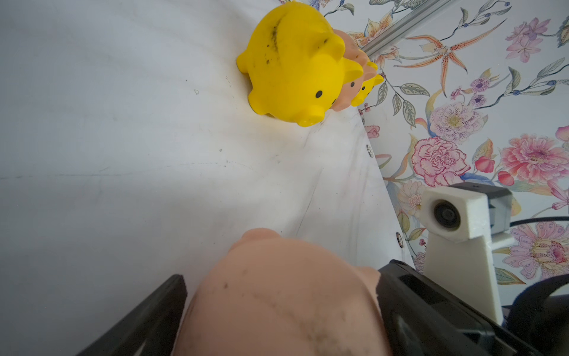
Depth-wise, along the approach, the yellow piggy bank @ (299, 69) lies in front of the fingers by 0.137 metres.
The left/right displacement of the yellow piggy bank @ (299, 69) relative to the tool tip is 0.015 metres to the right.
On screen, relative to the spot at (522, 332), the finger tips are higher.
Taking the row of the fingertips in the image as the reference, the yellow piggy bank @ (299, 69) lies above it.
